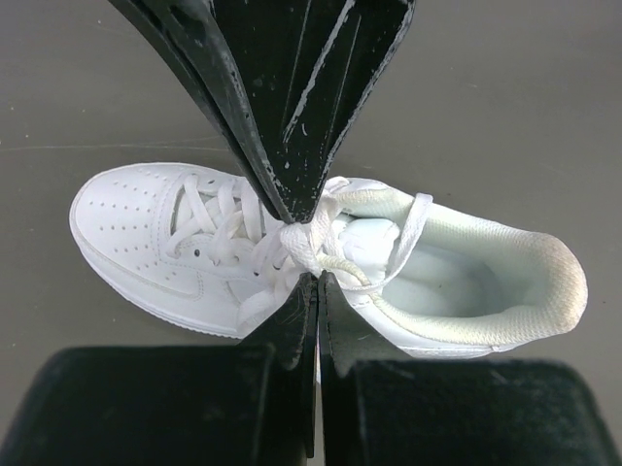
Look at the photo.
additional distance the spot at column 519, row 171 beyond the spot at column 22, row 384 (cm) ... 4.8
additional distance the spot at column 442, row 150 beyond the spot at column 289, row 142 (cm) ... 18.0
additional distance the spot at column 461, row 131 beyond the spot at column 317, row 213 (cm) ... 14.6
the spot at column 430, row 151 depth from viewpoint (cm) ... 29.7
